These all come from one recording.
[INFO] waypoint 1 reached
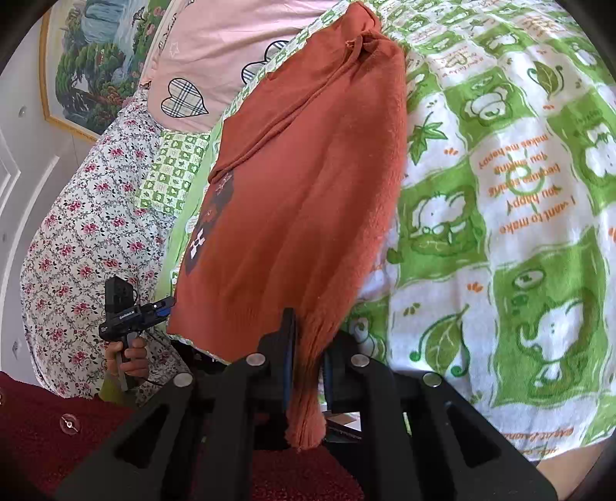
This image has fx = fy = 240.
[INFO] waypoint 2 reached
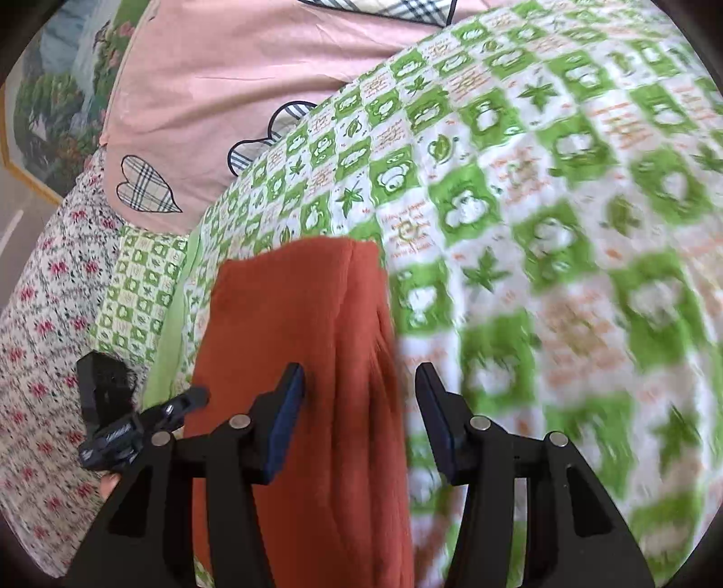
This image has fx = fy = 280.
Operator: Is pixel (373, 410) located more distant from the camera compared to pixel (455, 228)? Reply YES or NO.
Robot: NO.
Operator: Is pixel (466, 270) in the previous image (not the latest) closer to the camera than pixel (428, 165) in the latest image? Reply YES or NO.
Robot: YES.
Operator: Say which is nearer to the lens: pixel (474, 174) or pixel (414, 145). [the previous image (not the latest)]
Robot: pixel (474, 174)
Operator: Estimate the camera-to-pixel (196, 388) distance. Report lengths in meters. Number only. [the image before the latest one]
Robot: 0.065
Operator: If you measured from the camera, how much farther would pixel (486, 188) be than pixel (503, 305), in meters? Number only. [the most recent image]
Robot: 0.021
